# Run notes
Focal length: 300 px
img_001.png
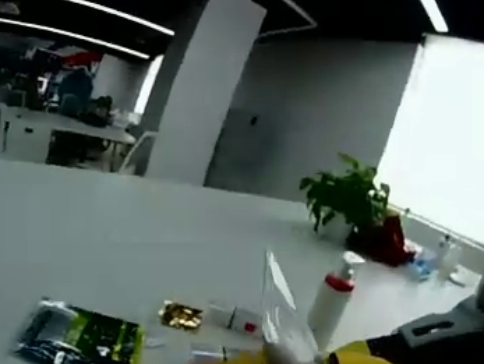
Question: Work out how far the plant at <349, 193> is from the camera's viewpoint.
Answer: approx. 106cm

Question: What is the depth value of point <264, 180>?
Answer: approx. 353cm

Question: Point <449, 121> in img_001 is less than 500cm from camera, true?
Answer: yes

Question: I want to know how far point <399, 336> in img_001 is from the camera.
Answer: approx. 13cm

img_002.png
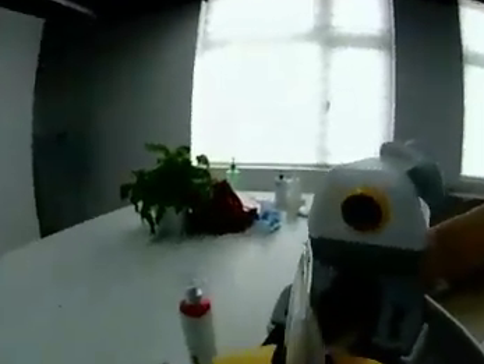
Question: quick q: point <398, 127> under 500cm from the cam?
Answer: yes

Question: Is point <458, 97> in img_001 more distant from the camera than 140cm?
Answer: yes

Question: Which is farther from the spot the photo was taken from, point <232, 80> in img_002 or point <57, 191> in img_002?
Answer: point <57, 191> in img_002

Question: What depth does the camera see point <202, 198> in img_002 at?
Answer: approx. 108cm

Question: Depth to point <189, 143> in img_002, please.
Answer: approx. 271cm

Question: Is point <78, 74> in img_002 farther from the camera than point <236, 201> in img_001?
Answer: yes

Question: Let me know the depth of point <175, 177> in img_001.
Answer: approx. 312cm

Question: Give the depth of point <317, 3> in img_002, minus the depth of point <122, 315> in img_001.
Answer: 193cm

